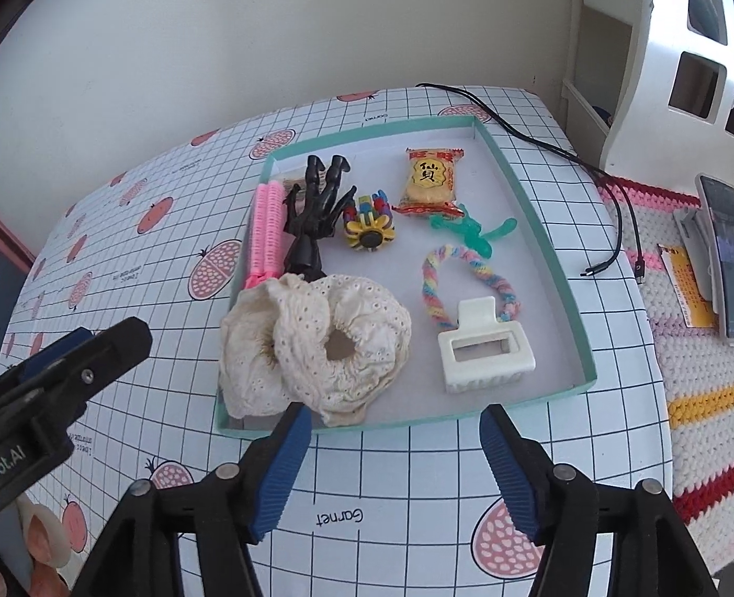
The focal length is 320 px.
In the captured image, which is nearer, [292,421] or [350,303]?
[292,421]

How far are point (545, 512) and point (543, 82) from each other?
620mm

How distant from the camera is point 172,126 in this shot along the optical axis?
552mm

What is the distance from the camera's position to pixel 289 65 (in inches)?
17.95

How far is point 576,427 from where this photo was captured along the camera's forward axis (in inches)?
6.11

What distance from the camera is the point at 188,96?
1.621 feet

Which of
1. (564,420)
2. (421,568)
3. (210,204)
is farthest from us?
(210,204)

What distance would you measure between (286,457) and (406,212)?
0.671 ft

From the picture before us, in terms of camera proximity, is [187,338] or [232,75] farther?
[232,75]

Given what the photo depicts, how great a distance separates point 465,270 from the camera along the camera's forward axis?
0.741ft

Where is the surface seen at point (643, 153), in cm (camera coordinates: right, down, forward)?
(26.6, -15.2, 20.4)

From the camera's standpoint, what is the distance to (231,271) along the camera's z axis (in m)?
0.282

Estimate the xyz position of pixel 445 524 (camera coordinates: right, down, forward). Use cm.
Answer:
(4.3, 12.8, 14.5)

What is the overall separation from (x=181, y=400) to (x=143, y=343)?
141 millimetres

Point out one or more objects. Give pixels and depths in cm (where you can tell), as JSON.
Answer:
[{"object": "teal tray", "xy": [549, 249], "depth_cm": 19.2}, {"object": "yellow snack packet", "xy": [431, 181], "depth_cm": 24.2}, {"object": "crocheted mat", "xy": [701, 373]}, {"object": "black cable", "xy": [570, 158]}, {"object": "phone", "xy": [732, 263]}, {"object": "pastel braided hair tie", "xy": [468, 289]}]

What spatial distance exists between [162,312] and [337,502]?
9.71 inches

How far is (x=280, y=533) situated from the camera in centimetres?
15.8

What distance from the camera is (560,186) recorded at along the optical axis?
0.258m
